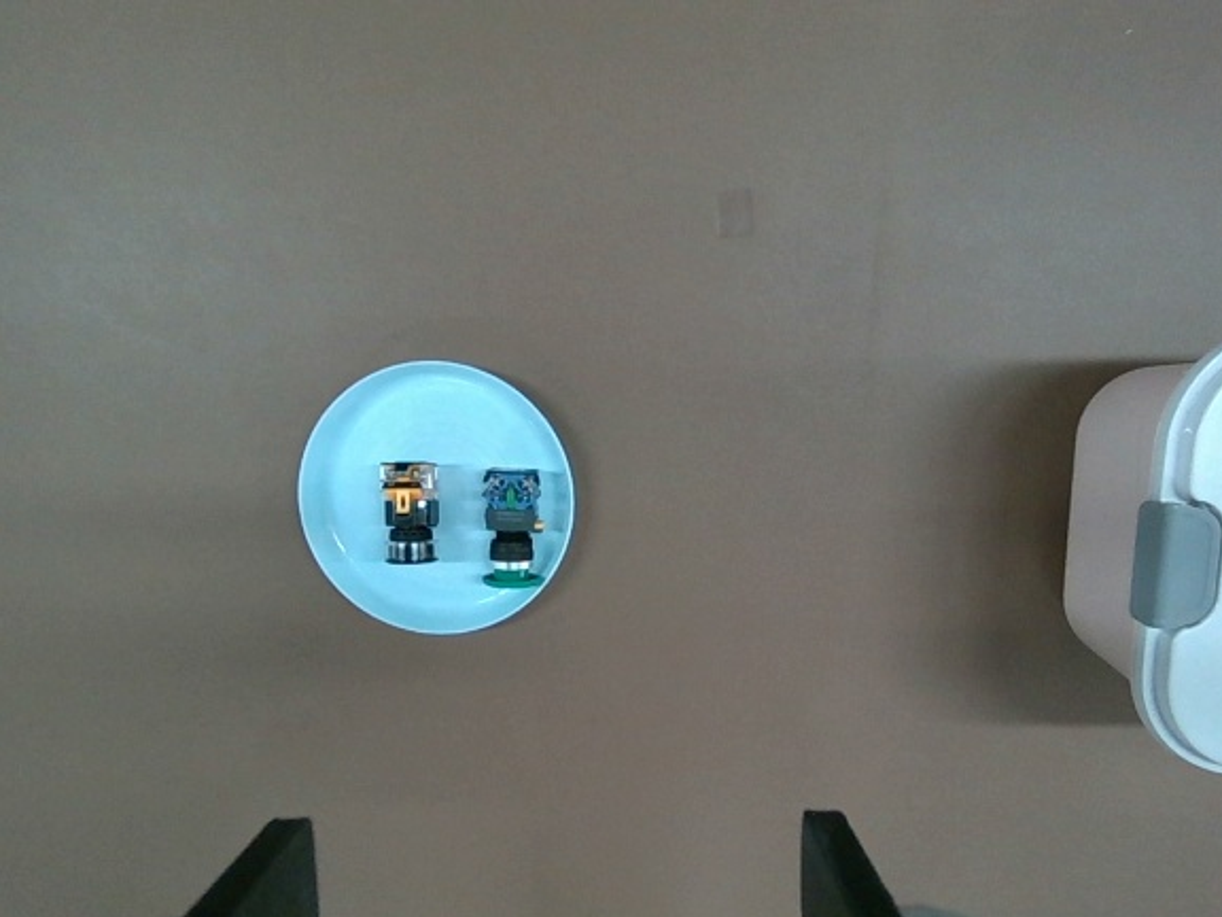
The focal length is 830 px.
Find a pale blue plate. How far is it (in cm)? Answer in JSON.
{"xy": [442, 412], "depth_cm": 55.4}
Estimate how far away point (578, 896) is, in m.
0.619
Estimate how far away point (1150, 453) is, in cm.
41.6
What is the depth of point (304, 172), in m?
0.527
